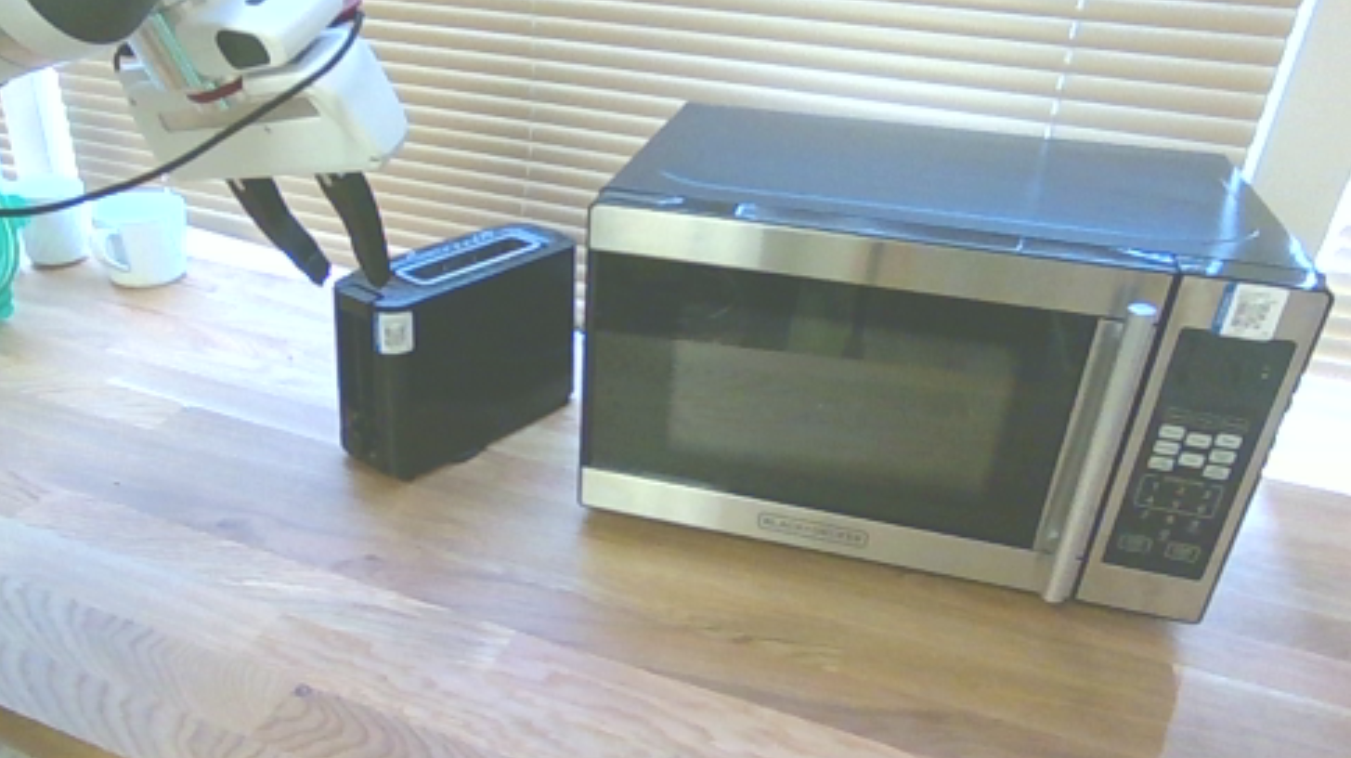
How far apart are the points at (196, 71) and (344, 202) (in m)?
0.118
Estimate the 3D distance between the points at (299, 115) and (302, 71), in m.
0.043
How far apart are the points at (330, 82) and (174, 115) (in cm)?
15.3
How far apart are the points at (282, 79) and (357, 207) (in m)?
0.103
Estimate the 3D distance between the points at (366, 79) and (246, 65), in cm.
6.6
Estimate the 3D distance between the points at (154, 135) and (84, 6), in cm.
21.7
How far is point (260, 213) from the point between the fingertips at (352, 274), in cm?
7.4
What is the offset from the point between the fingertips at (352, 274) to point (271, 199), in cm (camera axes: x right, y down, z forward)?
-5.0, -4.7, -2.7
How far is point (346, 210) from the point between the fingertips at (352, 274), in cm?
7.5
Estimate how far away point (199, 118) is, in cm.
69.3
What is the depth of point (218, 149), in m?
0.703
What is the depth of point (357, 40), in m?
0.622
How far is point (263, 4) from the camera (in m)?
0.600
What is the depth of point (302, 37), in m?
0.595
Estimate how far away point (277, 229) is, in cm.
75.3
